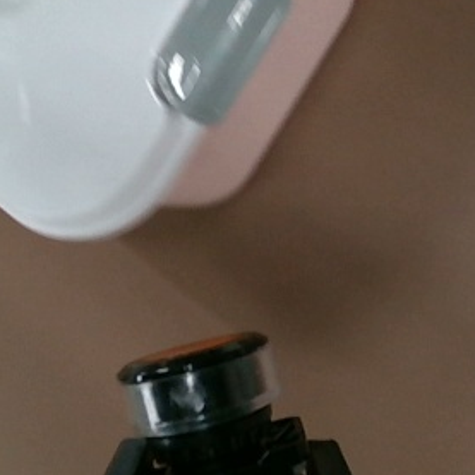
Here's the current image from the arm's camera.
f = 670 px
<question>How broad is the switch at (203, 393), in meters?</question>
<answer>0.018 meters</answer>
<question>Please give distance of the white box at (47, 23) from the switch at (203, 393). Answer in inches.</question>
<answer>9.0 inches</answer>
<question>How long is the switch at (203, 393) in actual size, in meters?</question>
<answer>0.032 meters</answer>
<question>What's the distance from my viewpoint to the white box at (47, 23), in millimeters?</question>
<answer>302 millimeters</answer>
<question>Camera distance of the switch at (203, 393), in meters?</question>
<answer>0.136 meters</answer>
